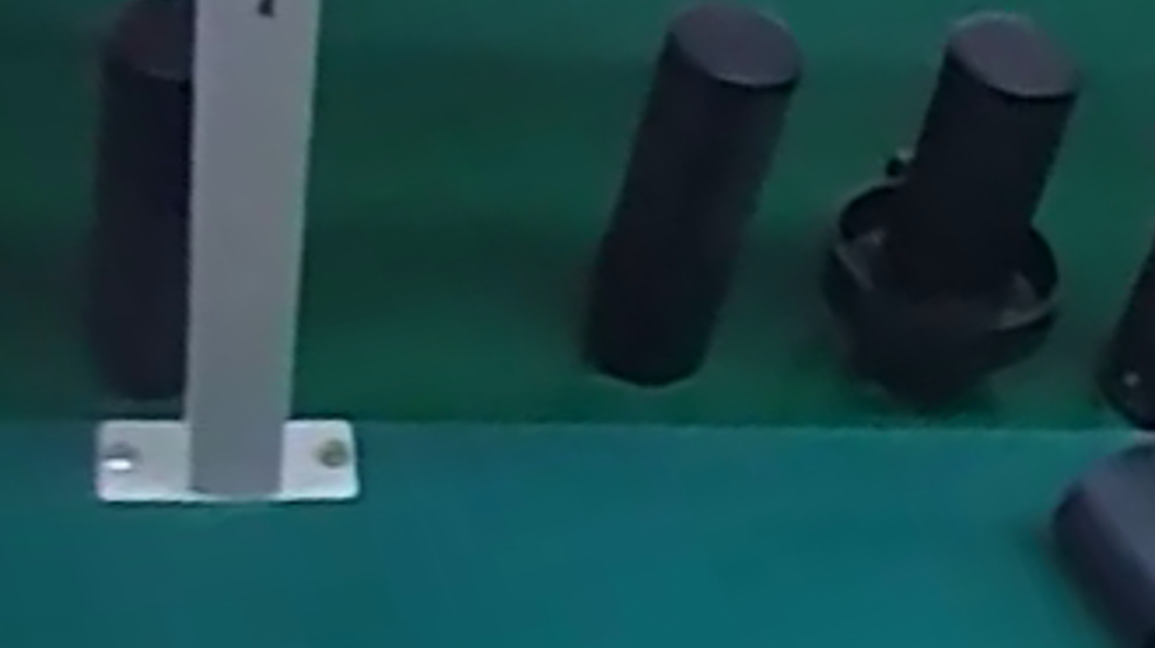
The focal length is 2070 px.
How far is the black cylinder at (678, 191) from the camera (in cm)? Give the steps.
Edge pixels: (750, 7), (624, 381)
Physical size ≈ 16.0 cm
Size in the image = √((750 - 624)² + (381 - 7)²) = 395 px
Distance = focal length · physical size / size in the image = 2070 · 16.0 / 395 = 83.8 cm
